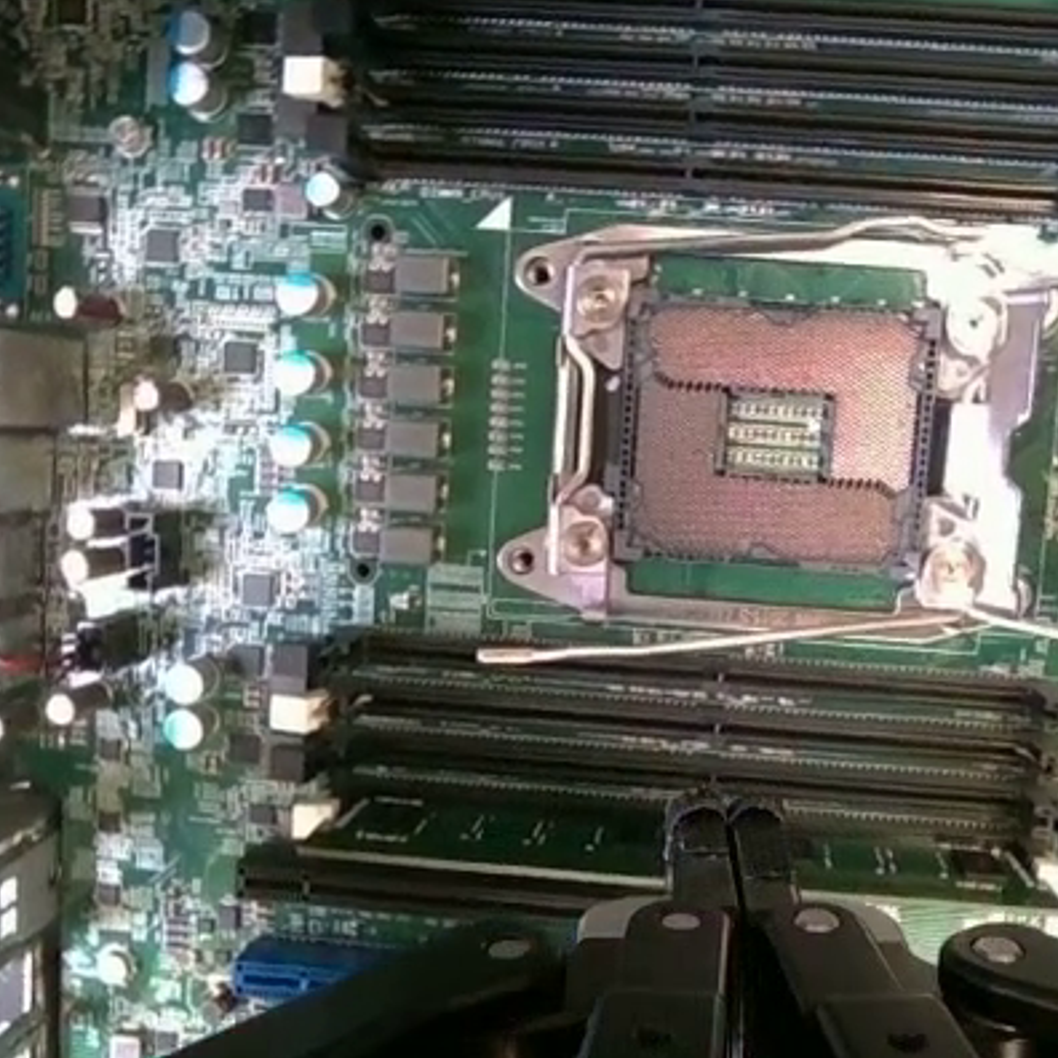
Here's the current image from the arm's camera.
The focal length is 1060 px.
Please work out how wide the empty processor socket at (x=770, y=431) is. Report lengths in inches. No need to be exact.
Probably around 2 inches.
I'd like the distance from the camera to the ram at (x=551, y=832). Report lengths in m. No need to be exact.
The depth is 0.20 metres.
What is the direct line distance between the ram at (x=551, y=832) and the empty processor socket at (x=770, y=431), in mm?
Looks like 87 millimetres.
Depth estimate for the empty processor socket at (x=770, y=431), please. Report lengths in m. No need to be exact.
About 0.20 metres.
